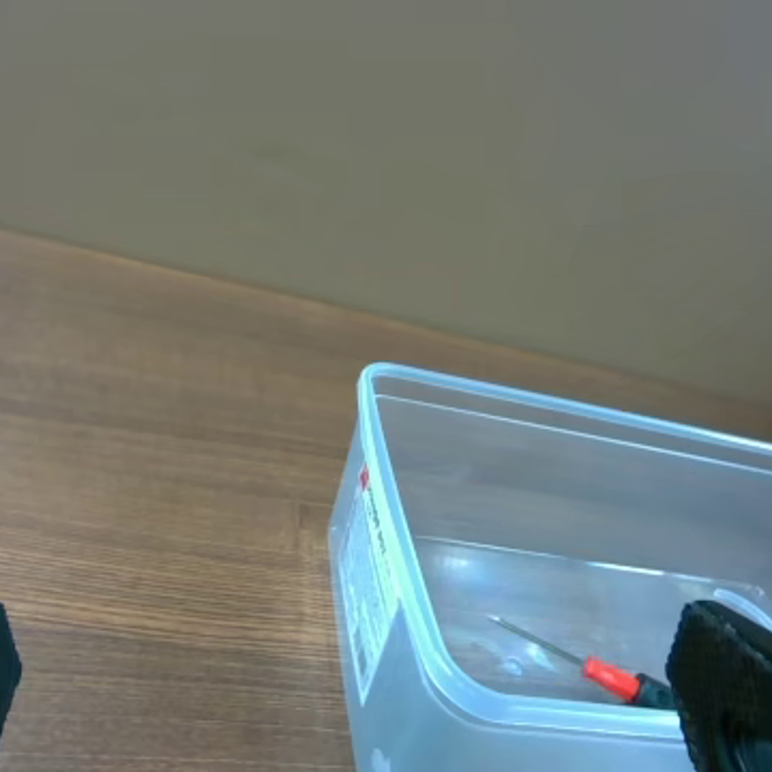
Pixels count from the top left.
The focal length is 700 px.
Q1. Is it false that the container near (541, 511) sits right of the photo's centre?
A1. no

Q2. Were the photo reflected across its vertical midline, where would the container near (541, 511) end up, left or right?
A2. left

